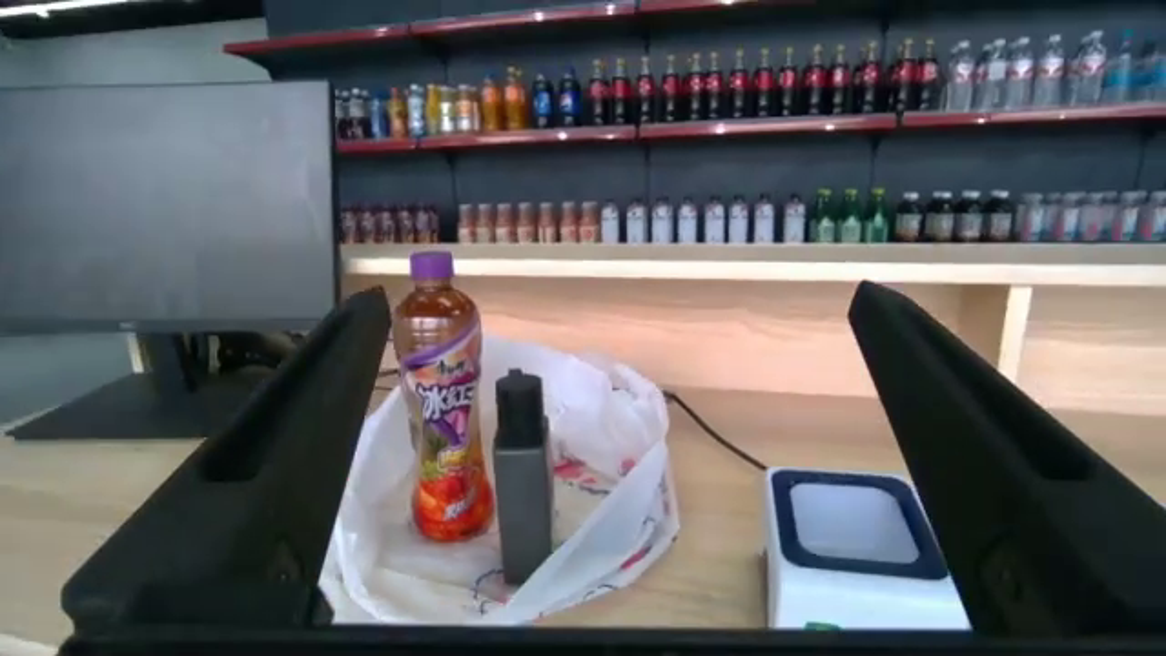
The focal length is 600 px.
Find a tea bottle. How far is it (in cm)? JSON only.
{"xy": [443, 429], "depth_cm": 42.0}
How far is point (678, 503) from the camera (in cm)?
49.2
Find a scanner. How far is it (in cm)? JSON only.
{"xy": [849, 538], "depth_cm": 33.9}
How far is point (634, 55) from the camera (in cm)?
176.3
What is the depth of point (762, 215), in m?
1.741
